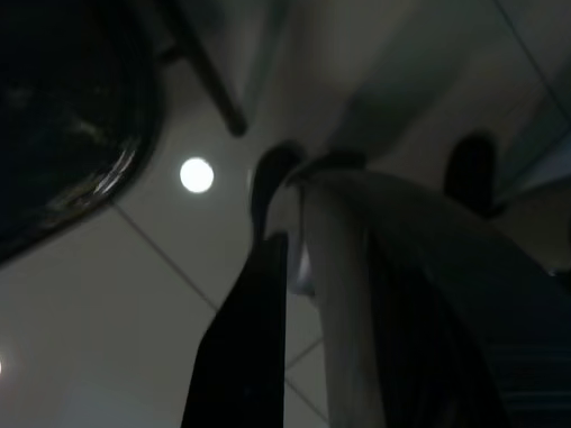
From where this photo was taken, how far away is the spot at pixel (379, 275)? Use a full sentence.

From the viewpoint of this photo, the spot at pixel (379, 275) is 0.093 metres away.

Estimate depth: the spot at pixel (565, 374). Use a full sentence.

The spot at pixel (565, 374) is at a depth of 0.078 metres.

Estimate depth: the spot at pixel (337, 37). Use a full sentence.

From where the picture was taken, the spot at pixel (337, 37) is about 0.579 metres away.

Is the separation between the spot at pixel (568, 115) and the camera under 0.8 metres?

yes

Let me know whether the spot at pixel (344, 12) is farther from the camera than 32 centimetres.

yes

